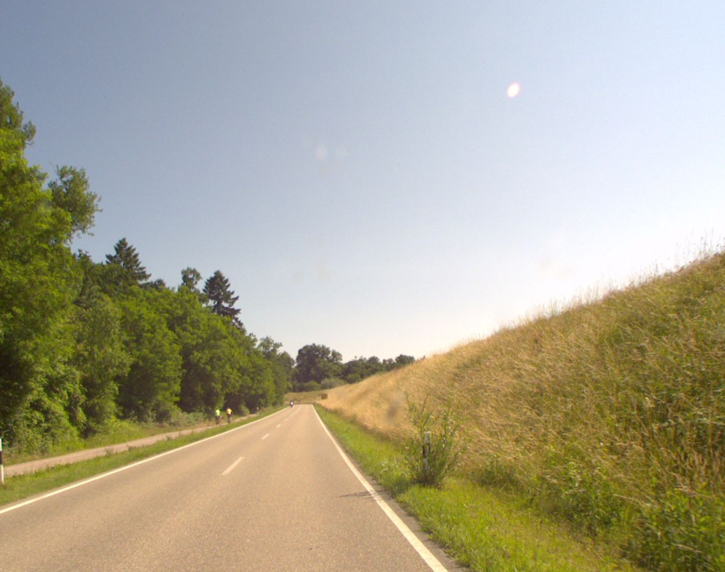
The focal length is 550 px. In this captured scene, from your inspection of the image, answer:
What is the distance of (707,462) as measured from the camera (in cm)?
632

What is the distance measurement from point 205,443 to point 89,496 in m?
12.8

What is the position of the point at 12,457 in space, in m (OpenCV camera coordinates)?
(-12.52, 5.85, 17.47)

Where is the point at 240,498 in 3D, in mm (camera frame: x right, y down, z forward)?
(-1990, 3371, 8384)

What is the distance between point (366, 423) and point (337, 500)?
18764 mm

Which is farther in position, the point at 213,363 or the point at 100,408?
the point at 213,363

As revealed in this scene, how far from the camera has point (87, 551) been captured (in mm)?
5077

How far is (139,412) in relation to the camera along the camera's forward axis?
4014 cm

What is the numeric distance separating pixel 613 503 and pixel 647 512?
101cm

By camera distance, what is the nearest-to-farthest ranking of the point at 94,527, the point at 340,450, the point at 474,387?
the point at 94,527
the point at 340,450
the point at 474,387

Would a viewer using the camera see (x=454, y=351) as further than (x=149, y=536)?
Yes

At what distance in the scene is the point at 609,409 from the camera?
367 inches

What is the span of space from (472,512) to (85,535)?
15.3 ft

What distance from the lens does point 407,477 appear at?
9.58 meters

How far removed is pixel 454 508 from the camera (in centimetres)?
663

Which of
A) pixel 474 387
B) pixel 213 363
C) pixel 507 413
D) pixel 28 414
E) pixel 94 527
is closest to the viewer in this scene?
pixel 94 527

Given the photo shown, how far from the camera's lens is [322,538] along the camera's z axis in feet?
19.2

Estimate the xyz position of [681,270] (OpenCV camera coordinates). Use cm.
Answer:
(796, -22, 1584)

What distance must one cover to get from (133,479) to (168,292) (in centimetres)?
4471

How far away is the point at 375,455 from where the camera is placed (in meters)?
13.1

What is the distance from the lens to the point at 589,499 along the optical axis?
656 cm

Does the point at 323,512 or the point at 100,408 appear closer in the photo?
the point at 323,512

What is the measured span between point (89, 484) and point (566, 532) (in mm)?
8519
